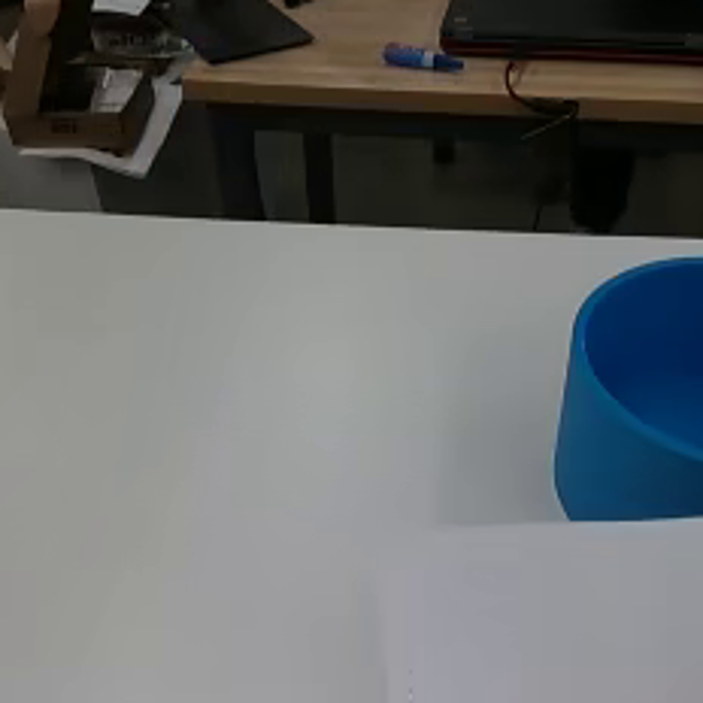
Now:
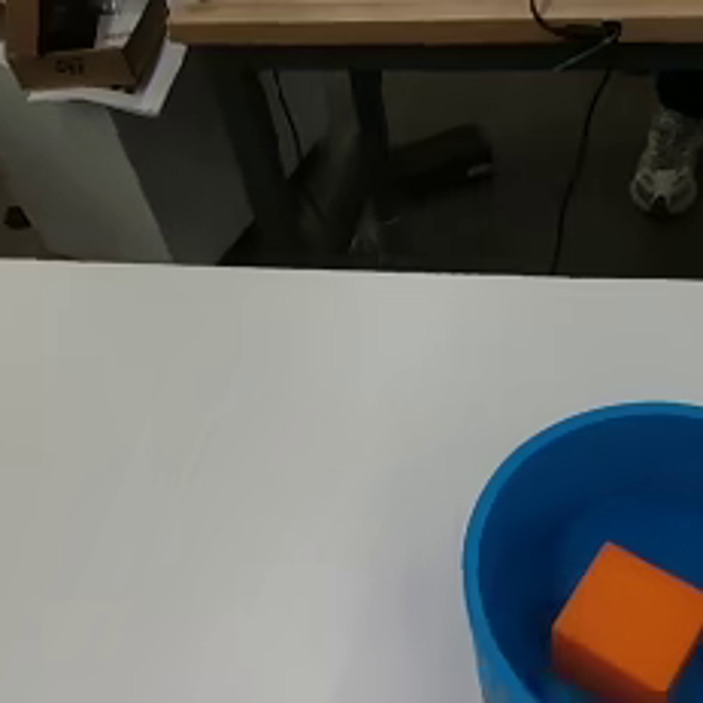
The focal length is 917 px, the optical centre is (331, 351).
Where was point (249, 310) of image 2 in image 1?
[320, 251]
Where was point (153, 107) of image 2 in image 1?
[140, 169]
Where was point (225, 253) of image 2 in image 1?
hidden
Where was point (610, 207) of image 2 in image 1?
hidden
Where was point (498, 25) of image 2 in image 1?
[476, 98]
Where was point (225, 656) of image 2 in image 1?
[342, 480]
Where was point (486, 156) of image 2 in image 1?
hidden
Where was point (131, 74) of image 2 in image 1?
[122, 138]
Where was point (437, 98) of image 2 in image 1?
[372, 209]
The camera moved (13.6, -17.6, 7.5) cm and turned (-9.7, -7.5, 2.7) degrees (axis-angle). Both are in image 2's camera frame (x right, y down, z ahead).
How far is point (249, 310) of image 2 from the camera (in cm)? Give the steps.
Same point in image 1: (320, 251)
Lens distortion: small
Corrected for the turn = (320, 251) rotated by (9.7, 7.5, -2.7) degrees = (434, 86)
Parallax in y = 86 − 310 = -224 px
Pixels from centre = 86 − 351 = -265 px
Depth = (focal length × move down − pixels from centre × move ahead) / parallax = (917 × (-17.6) − (-265) × 7.5) / (-224) = (-16139.2 − (-1987.5)) / (-224) = -14151.7 / (-224) = 63.2 cm
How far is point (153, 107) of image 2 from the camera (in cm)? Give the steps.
Same point in image 1: (140, 169)
Lens distortion: small
Corrected for the turn = (140, 169) rotated by (9.7, 7.5, -2.7) degrees = (244, 12)
Parallax in y = 12 − 107 = -95 px
Pixels from centre = 12 − 351 = -339 px
Depth = (focal length × move down − pixels from centre × move ahead) / parallax = (917 × (-17.6) − (-339) × 7.5) / (-95) = (-16139.2 − (-2542.5)) / (-95) = -13596.7 / (-95) = 143.1 cm
